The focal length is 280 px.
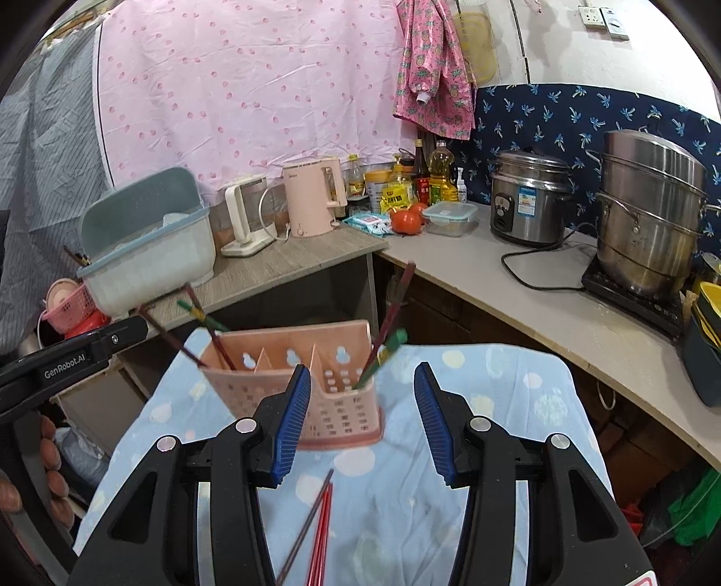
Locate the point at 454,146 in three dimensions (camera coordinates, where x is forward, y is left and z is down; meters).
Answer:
(1.063, -0.408, -0.700)

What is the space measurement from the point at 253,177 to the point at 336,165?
24.8 centimetres

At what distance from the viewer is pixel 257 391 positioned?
257 mm

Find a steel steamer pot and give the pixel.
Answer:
(649, 217)

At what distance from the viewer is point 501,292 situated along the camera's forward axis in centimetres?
51.2

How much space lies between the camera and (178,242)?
1.772ft

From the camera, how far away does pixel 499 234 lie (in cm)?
73.5

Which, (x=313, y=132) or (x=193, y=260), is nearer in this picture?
(x=193, y=260)

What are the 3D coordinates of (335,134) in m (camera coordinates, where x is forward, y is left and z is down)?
(0.897, 0.103, -0.626)

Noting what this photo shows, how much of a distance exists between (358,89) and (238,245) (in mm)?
756

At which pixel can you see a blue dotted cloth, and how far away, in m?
[451, 496], 0.236 m

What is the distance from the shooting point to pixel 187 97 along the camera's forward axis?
1.776 feet

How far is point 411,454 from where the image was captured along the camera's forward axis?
29.2 centimetres

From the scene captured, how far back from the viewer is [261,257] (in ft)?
2.418

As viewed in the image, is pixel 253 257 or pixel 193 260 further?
pixel 253 257

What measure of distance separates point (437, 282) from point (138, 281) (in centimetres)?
71.1

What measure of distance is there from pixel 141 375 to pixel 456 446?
2.667 feet

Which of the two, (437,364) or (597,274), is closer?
(437,364)

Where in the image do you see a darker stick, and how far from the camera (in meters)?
(307, 528), 0.222 meters

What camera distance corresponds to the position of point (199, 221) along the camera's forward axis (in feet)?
1.857
